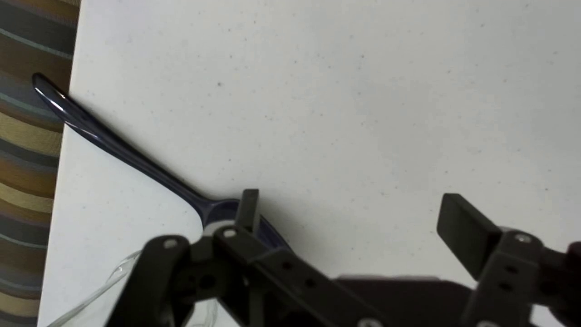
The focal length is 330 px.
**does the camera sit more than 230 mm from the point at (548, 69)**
No.

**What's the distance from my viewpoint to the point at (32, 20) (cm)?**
It's roughly 27.2 cm from the lens.

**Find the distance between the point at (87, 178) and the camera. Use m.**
Roughly 0.251 m.

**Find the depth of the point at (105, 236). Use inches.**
Approximately 10.3 in.

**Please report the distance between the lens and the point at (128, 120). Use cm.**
I'd estimate 23.1 cm.

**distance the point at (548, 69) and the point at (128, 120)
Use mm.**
Just about 255 mm.

